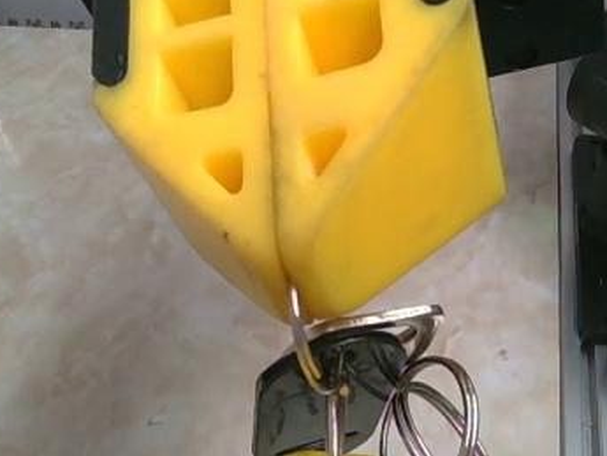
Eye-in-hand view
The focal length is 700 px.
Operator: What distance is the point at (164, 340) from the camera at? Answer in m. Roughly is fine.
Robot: It's 0.43 m away.
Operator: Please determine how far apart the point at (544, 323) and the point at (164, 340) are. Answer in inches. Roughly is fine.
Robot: Estimated: 9 in.
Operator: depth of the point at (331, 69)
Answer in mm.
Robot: That's 89 mm.
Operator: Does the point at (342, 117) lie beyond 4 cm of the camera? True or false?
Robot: True.
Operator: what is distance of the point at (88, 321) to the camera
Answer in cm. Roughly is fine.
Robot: Roughly 44 cm.
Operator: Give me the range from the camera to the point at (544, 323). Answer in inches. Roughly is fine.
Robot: 16 in or so.
